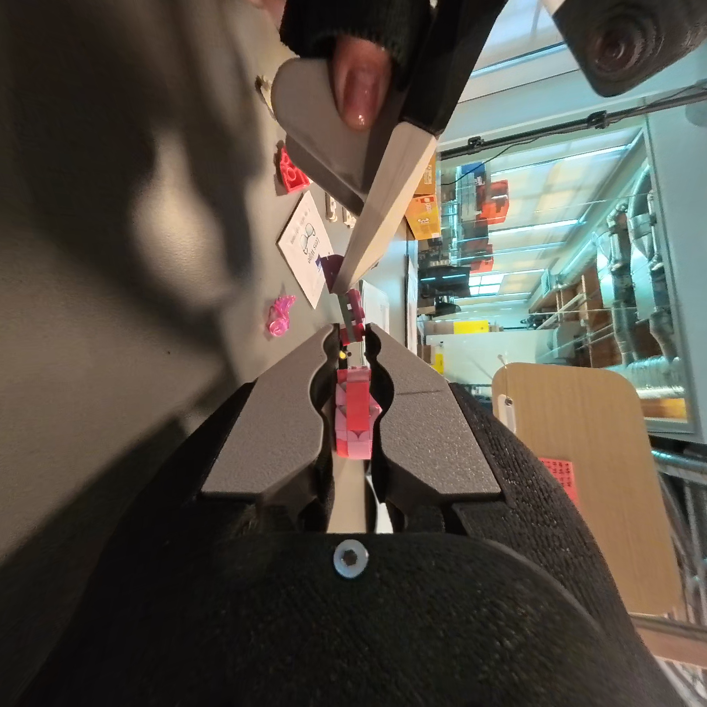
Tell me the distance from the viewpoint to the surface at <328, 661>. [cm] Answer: ~4.0 centimetres
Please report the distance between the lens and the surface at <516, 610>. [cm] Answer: ~4.4 centimetres
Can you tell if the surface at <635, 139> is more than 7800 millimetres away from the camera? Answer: no
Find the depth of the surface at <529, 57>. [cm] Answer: ~260.4 centimetres
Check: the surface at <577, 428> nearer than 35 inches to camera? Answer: yes
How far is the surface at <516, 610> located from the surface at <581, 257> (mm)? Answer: ~6180 millimetres
